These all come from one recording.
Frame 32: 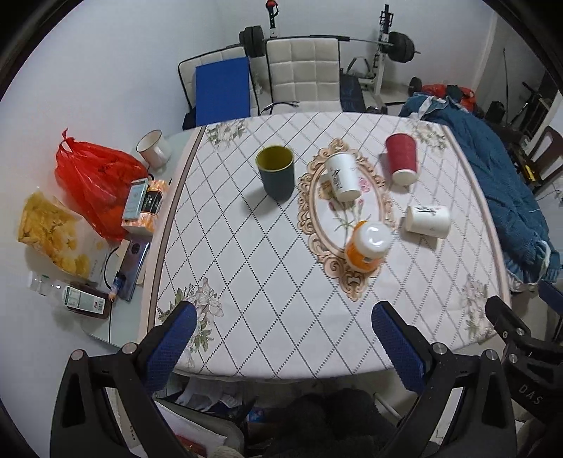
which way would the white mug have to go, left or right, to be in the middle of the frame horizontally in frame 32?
Right.

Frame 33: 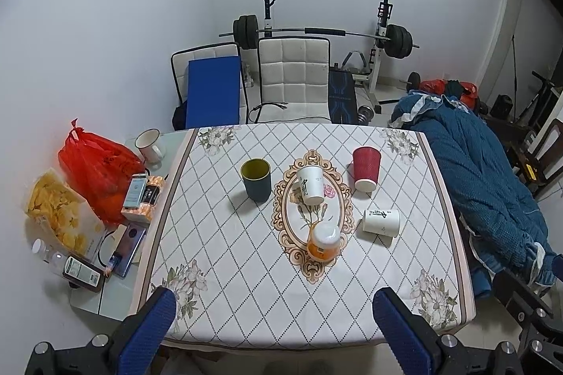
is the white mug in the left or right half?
Right.

